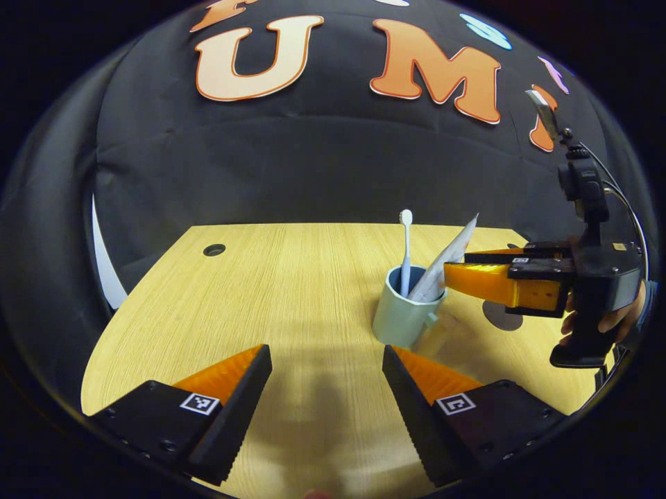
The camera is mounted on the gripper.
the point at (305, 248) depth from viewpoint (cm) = 49.2
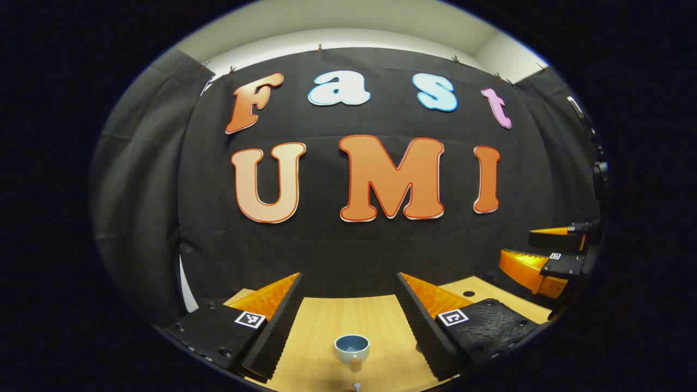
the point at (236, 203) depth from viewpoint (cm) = 53.9
